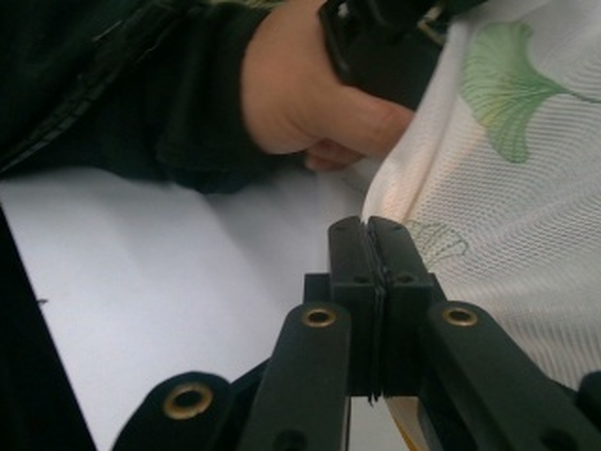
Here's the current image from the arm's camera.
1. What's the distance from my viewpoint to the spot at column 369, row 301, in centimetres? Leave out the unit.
7.9
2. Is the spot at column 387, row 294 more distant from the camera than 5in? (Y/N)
N
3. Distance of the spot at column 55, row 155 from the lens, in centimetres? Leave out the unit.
23.8
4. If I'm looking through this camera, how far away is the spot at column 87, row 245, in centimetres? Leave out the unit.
21.3
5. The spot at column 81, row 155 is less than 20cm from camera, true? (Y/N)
N
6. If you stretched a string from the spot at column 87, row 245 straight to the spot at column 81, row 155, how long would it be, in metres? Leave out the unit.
0.057
